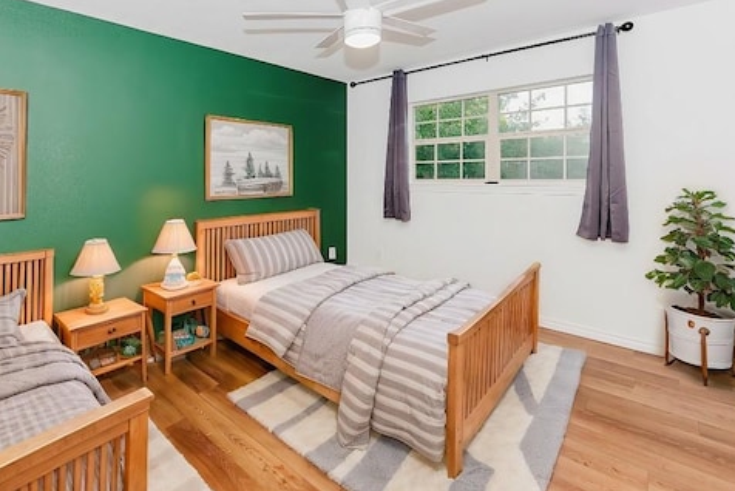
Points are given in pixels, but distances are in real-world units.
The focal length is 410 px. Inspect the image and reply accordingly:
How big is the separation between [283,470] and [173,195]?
2.44 meters

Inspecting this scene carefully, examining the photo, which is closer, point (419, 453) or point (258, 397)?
point (419, 453)

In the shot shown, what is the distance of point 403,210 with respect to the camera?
4.77 metres

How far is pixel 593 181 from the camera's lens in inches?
141

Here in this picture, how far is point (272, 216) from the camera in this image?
4262mm

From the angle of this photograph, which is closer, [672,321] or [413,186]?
[672,321]

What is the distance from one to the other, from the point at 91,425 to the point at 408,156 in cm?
418

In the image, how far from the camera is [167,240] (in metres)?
3.19

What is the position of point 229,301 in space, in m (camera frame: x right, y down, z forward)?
(-1.17, 0.47, 3.37)

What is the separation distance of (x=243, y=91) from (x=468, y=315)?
9.69 feet

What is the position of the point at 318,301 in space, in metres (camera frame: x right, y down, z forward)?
(-0.36, 0.40, 2.93)

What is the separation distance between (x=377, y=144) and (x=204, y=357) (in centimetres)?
312

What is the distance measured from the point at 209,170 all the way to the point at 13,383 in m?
2.40

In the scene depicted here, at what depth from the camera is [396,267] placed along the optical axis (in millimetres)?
5076

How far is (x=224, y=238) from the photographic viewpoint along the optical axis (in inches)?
150

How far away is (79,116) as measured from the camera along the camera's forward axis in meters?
2.83

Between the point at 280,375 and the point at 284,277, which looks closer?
the point at 280,375

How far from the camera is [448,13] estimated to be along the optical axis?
3.11 m

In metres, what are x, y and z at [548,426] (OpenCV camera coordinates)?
(1.05, 1.07, 2.53)

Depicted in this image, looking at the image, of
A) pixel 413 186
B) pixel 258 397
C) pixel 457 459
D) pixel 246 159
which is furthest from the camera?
pixel 413 186

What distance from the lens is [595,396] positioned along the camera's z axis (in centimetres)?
292

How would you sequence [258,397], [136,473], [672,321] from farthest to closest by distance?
[672,321] > [258,397] > [136,473]

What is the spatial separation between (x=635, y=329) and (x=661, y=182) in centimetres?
122
